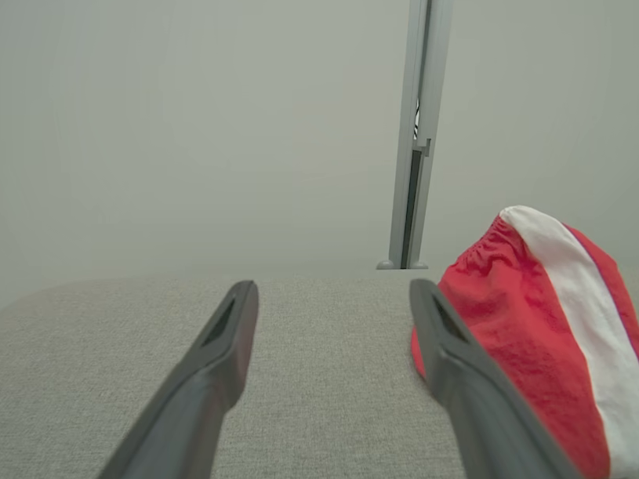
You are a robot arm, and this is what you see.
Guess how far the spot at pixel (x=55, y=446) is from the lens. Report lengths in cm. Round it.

25 centimetres

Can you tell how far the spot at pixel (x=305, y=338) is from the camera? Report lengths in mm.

351 millimetres

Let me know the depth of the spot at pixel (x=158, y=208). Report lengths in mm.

800 millimetres

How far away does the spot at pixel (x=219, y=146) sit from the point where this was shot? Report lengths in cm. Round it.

76 centimetres

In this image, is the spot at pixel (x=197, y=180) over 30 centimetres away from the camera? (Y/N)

Y

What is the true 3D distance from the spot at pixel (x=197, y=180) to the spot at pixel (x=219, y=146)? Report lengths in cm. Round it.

8 centimetres

